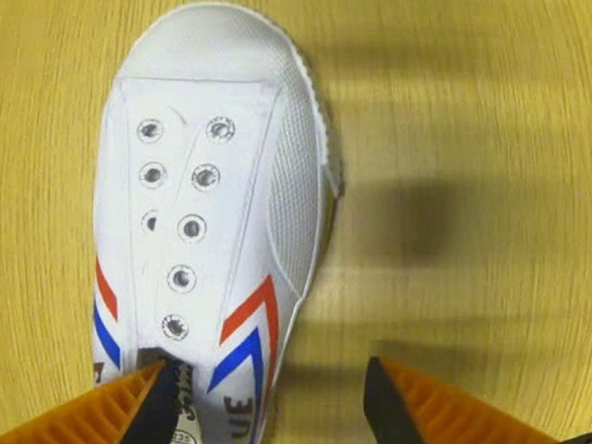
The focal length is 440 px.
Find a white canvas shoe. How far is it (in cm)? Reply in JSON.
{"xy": [206, 192], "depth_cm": 14.1}
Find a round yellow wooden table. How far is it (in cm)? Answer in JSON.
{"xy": [544, 139], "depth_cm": 16.3}
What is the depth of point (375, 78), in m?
0.178
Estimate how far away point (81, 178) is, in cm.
20.0
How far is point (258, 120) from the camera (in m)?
0.140
